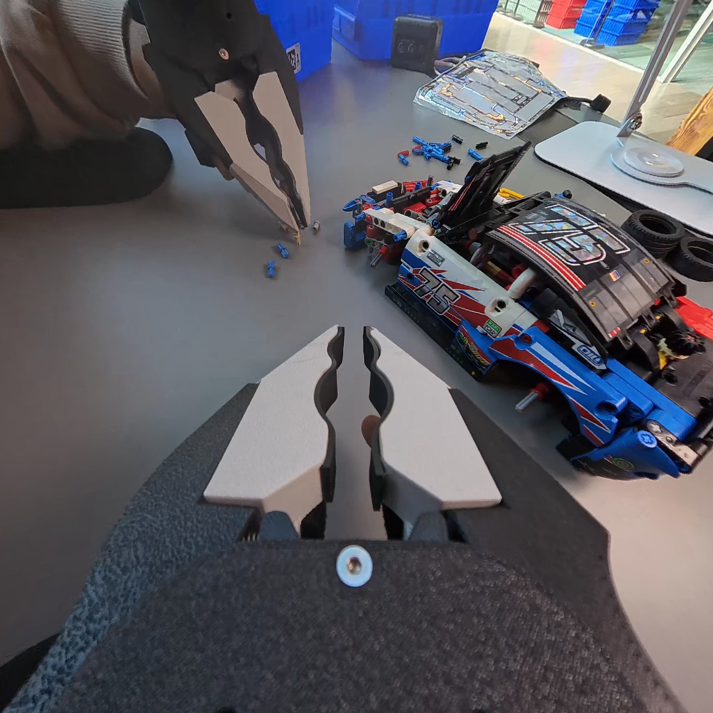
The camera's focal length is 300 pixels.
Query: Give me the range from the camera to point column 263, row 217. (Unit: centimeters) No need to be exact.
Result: 28 cm
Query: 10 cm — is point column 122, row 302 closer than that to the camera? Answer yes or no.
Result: no
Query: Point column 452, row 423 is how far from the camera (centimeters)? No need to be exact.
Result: 8 cm
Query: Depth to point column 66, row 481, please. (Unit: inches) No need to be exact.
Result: 6 in
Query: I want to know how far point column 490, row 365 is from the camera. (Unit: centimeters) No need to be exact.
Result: 18 cm
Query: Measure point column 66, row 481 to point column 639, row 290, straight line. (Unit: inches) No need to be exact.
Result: 12 in
